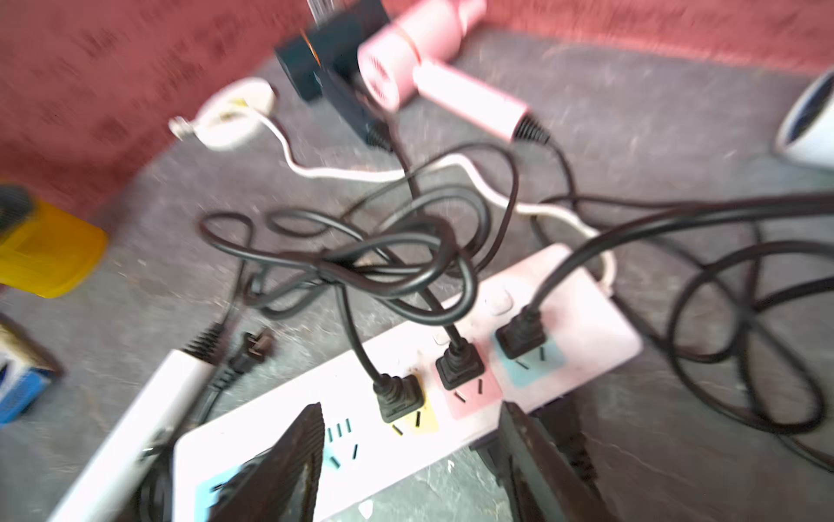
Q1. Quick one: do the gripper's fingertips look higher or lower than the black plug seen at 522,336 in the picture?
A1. lower

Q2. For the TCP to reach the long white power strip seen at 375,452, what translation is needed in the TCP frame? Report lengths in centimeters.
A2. 2cm left, 9cm down, 4cm forward

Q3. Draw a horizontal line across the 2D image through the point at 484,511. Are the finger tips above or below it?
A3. above

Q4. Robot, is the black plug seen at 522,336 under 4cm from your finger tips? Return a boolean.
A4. false

